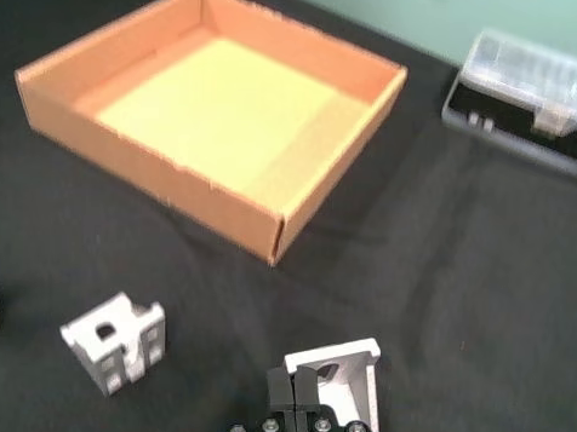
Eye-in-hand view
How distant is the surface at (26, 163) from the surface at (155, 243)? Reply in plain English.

Best guess: 106 millimeters.

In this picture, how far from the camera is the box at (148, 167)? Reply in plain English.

Roughly 282 millimeters.

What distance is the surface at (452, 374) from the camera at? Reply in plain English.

I'd estimate 259 millimeters.

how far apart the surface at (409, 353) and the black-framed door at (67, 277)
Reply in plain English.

There isn't a black-framed door in this view.

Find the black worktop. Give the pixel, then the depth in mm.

(497, 287), 307 millimeters

